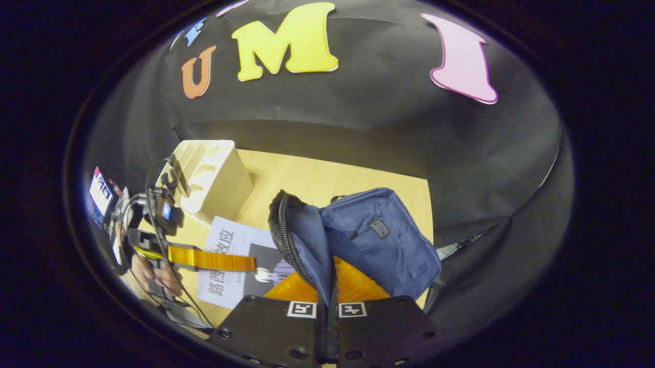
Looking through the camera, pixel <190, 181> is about 32.1 cm away.
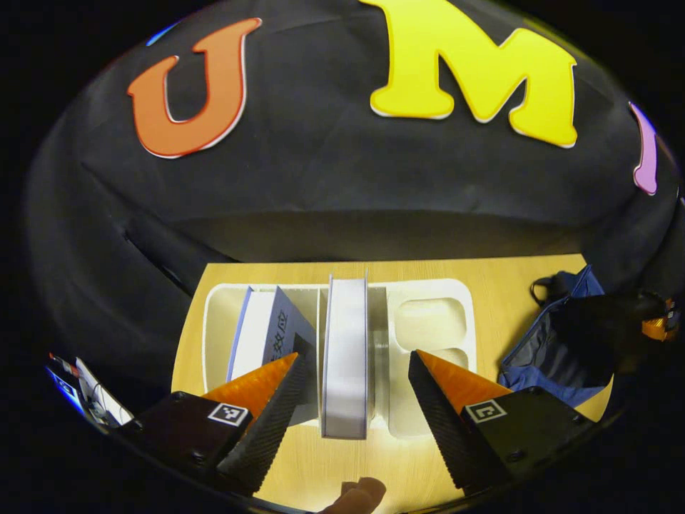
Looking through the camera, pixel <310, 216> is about 37.0 cm away.
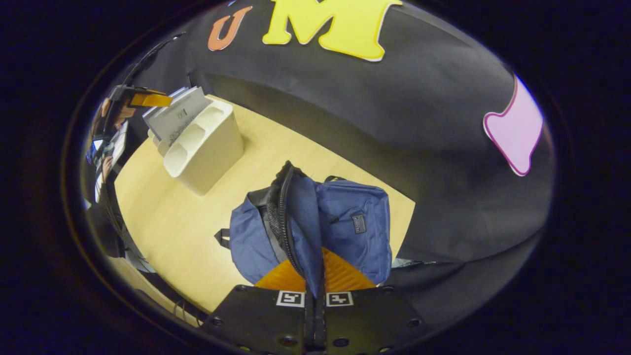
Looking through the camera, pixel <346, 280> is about 8.9 cm away.
